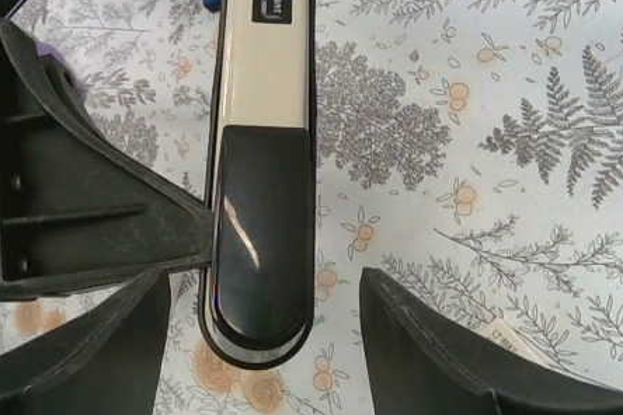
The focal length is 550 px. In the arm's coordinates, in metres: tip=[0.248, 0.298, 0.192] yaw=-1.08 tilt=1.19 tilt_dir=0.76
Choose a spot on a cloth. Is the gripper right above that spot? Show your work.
Cloth: pixel (518, 23)
Spot straight below the gripper: (263, 283)
Offset right in the picture ≈ 0.050 m
Offset up in the picture ≈ 0.155 m
Picture right, in the arm's axes = (cos(yaw), sin(yaw)) = (cos(-1.08), sin(-1.08)) = (0.471, -0.882)
Picture up, in the arm's axes = (-sin(yaw), cos(yaw)) = (0.882, 0.471)
Move = offset right × picture right + offset up × picture up = 0.050 × (0.471, -0.882) + 0.155 × (0.882, 0.471) = (0.160, 0.029) m
New position = tip + move = (0.248, 0.298) + (0.160, 0.029) = (0.408, 0.327) m
Distance to move = √(0.160² + 0.029²) = 0.163 m
Lined up (within 0.02 m)? 0.163 ≥ 0.02, so no
